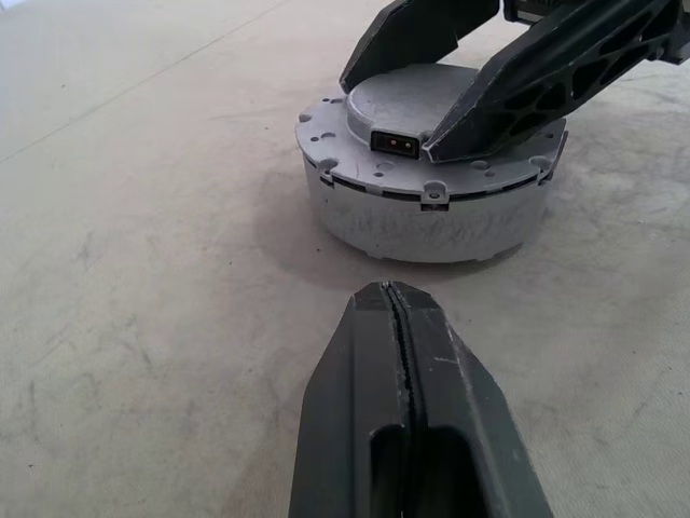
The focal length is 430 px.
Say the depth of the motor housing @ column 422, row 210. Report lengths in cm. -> 11.3
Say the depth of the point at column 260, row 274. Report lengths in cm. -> 13.1
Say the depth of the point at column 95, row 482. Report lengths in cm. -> 8.7
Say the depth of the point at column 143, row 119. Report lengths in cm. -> 22.9
